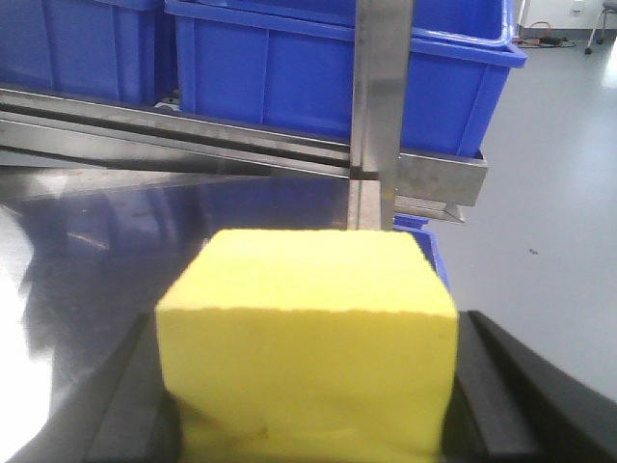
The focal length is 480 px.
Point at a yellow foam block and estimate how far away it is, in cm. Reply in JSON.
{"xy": [307, 342], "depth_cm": 8.0}
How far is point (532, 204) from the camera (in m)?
2.027
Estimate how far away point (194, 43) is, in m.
0.642
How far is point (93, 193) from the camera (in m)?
0.594
